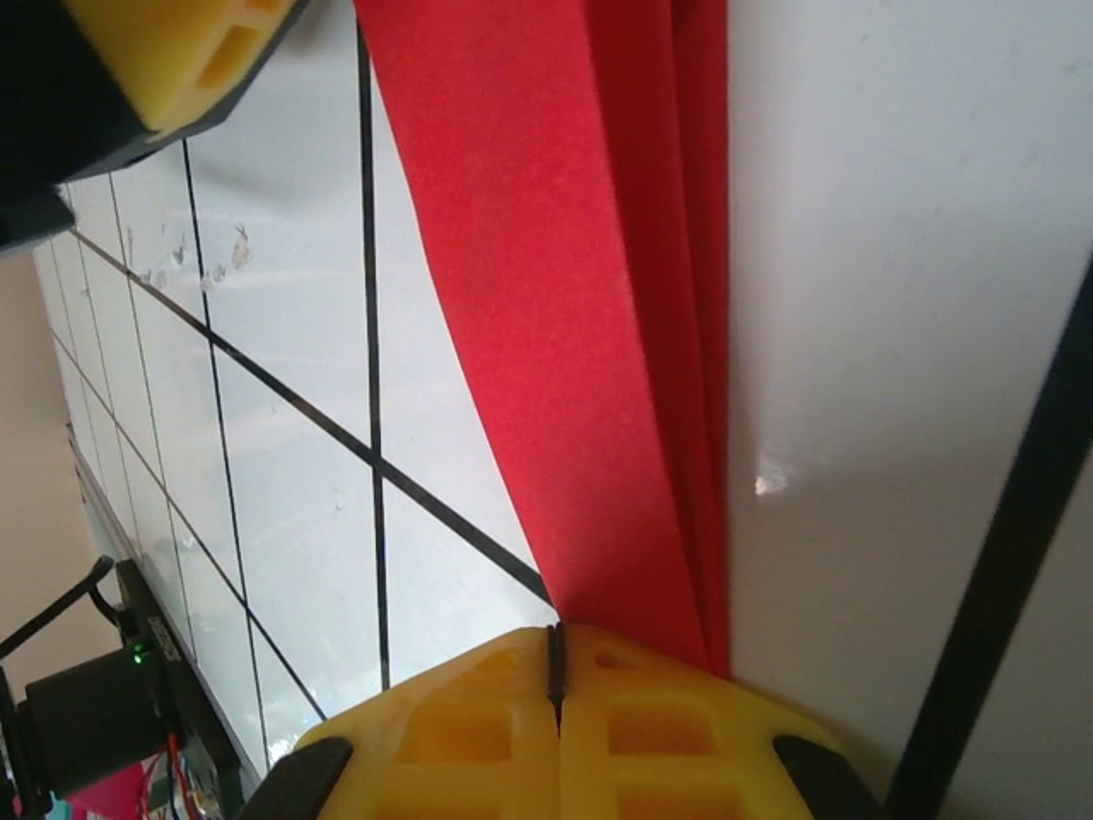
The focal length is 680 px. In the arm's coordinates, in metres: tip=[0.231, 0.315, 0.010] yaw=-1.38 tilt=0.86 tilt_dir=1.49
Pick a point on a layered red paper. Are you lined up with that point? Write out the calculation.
Layered red paper: at (559, 127)
Where the gripper would land if lowered straight down: (584, 652)
Gap right in the picture: about 0.009 m, ignoring height (the point only appears left of the landing spot because of the viewpoint)
Gap up in the picture: about 0.068 m
Picture right, in the arm's axes = (cos(yaw), sin(yaw)) = (cos(-1.38), sin(-1.38)) = (0.190, -0.982)
Picture up, in the arm's axes = (-sin(yaw), cos(yaw)) = (0.982, 0.190)
Move = gap right * picture right + gap up * picture up = 0.009 * (0.190, -0.982) + 0.068 * (0.982, 0.190) = (0.068, 0.004) m
Goal = tip + move = (0.231, 0.315) + (0.068, 0.004) = (0.299, 0.319) m
Length of the move = sqrt(0.068^2 + 0.004^2) = 0.068 m
Lined up (within 0.02 m)? 0.068 >= 0.02, so no
